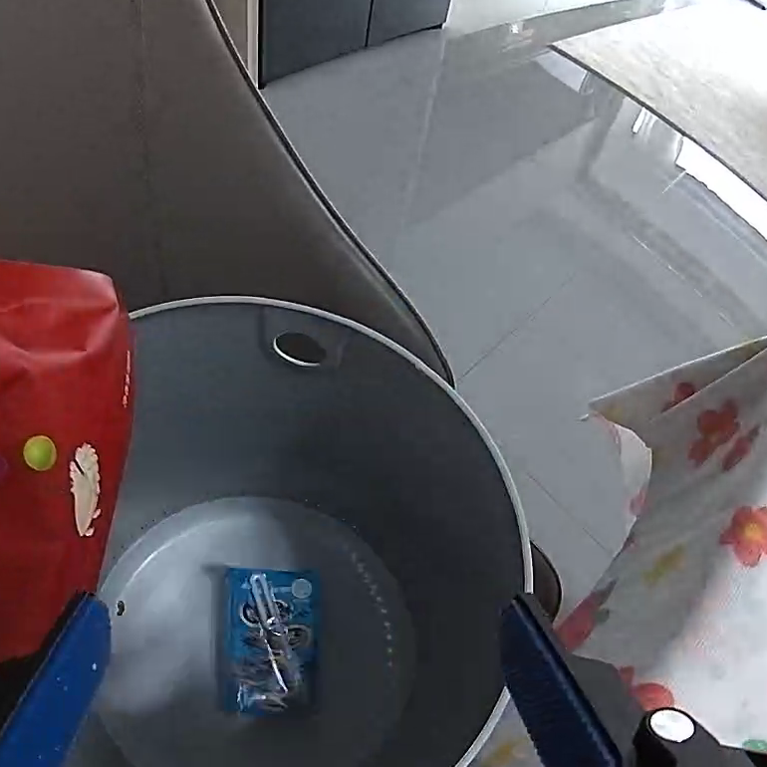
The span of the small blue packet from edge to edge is 6.5 cm.
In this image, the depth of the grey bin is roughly 34.8 cm.
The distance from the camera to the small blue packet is 41.4 cm.
